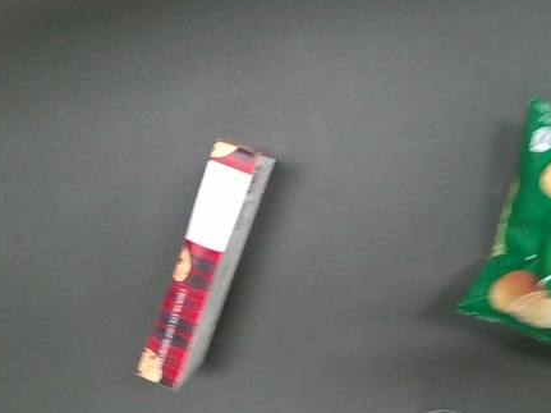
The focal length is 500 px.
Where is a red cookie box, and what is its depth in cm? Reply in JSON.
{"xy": [207, 262], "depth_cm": 43.8}
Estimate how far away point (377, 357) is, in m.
0.509
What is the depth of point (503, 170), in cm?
46.7
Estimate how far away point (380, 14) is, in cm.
46.5
